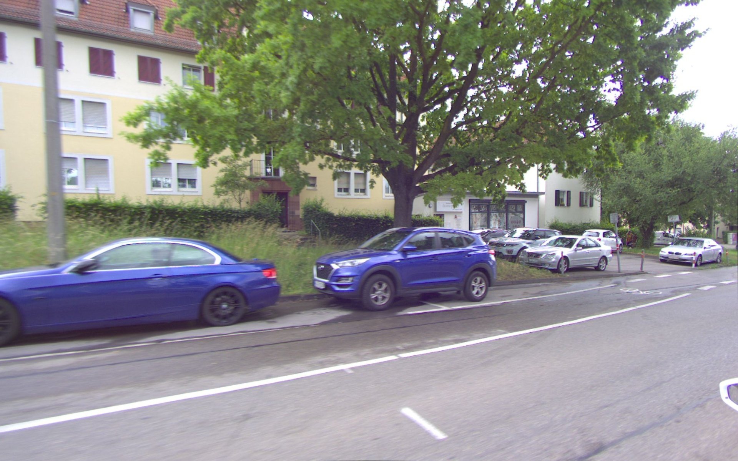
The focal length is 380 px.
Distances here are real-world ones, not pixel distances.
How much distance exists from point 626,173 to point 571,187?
6.94 m

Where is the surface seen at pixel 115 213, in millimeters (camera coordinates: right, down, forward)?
(-10406, -791, 15356)

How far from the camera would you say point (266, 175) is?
22.8 m

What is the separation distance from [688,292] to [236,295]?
11774 millimetres

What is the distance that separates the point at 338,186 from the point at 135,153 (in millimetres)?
12171

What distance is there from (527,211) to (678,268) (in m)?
13.6

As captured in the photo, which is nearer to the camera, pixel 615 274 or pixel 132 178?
pixel 615 274

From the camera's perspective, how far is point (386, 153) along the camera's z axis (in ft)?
38.4

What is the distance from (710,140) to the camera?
25768mm

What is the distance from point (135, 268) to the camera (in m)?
5.39

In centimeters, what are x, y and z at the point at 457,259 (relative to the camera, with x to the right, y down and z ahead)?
(192, 57, 847)

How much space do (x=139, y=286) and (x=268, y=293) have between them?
1.90 m

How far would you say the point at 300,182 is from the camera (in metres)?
11.0

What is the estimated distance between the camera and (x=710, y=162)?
2365 cm

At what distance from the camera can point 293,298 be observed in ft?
27.4

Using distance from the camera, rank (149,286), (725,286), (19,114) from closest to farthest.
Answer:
(149,286) < (725,286) < (19,114)

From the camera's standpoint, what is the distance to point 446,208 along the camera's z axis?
26831 millimetres

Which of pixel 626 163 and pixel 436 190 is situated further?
pixel 626 163

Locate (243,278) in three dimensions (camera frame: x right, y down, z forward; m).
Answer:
(-2.07, 0.70, 6.10)

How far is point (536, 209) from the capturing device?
1281 inches

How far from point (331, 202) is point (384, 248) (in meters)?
18.6

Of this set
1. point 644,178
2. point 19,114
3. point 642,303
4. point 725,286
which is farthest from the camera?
point 644,178

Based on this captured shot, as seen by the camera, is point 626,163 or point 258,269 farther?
point 626,163
